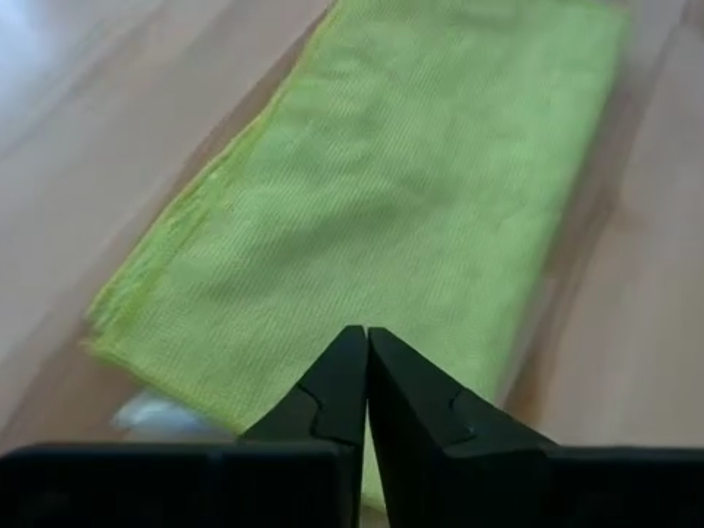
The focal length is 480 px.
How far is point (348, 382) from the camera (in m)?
0.075
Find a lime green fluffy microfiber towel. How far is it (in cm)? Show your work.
Position in the image: (367, 217)
Opposite edges: (227, 148), (541, 262)
Apparent size = √((541 - 227)² + (262 - 148)²) = 334 px
True size ≈ 15.6 cm
Distance = focal length · true size / apparent size = 480 · 15.6 / 334 = 22.4 cm
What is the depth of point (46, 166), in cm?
21.1
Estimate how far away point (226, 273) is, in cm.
20.2
